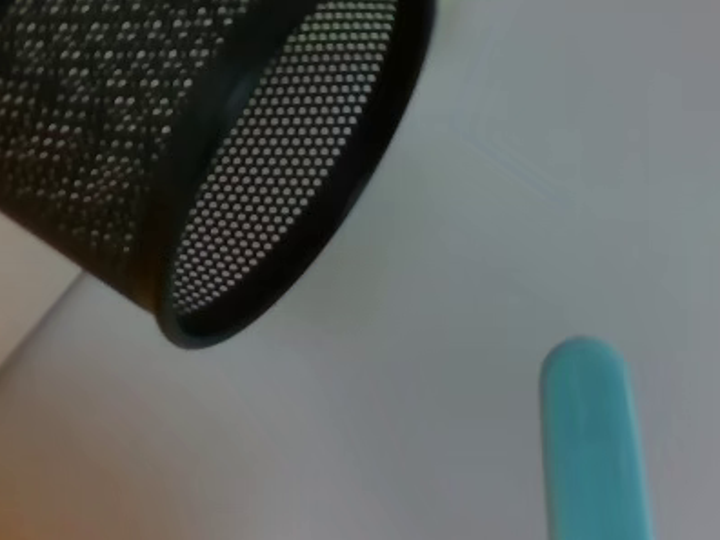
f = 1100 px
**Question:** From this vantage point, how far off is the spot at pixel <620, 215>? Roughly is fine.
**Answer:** About 40 centimeters.

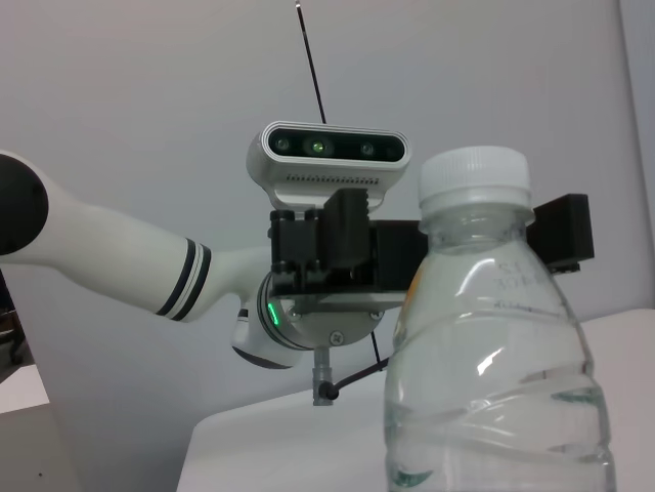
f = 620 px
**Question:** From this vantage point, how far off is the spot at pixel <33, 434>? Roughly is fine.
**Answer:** About 140 centimeters.

